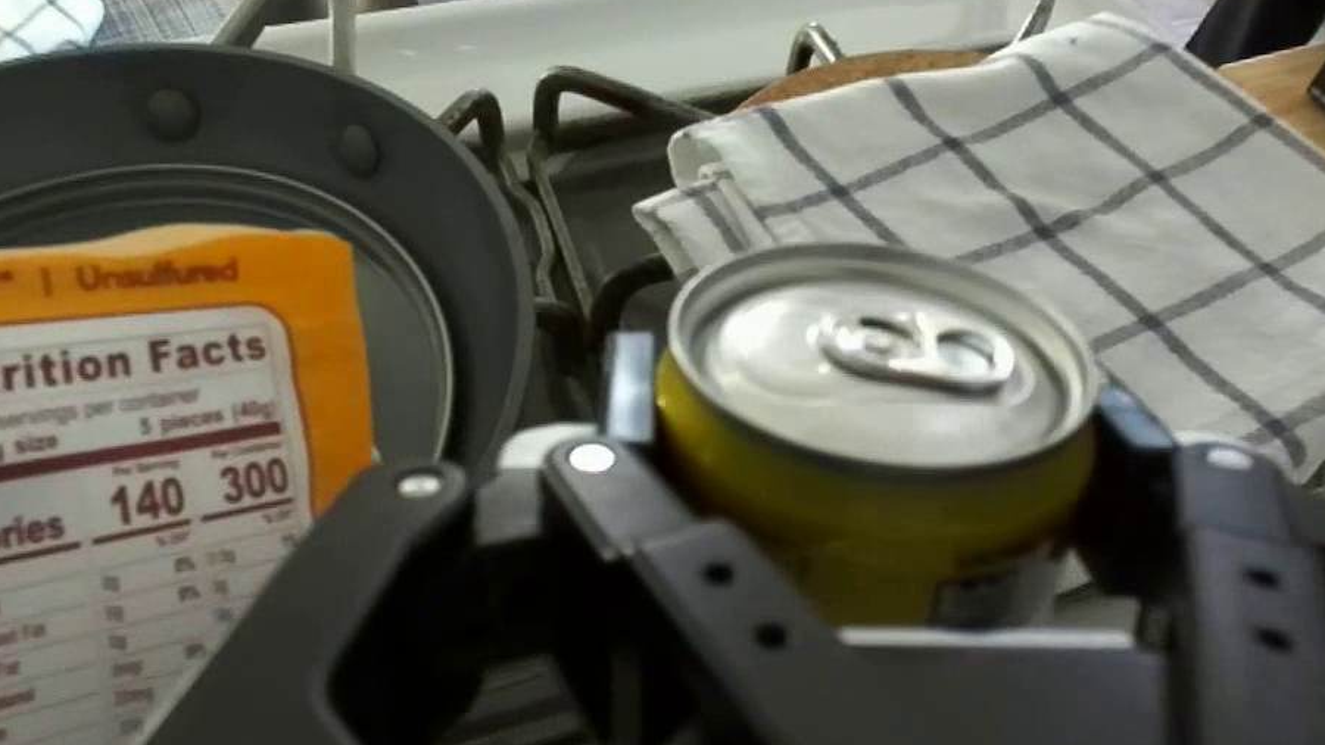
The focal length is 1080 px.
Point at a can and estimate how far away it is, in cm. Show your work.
Location: (875, 385)
Edges: (660, 417), (1093, 453)
Apparent size = √((1093 − 660)² + (453 − 417)²) = 434 px
Real size ≈ 5.4 cm
Distance = focal length × real size / apparent size = 1080 × 5.4 / 434 = 13.4 cm
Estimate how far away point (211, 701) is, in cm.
8.5
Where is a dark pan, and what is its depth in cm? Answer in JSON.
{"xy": [77, 146], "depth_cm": 29.9}
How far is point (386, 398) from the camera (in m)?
0.257
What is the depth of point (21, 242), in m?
0.293
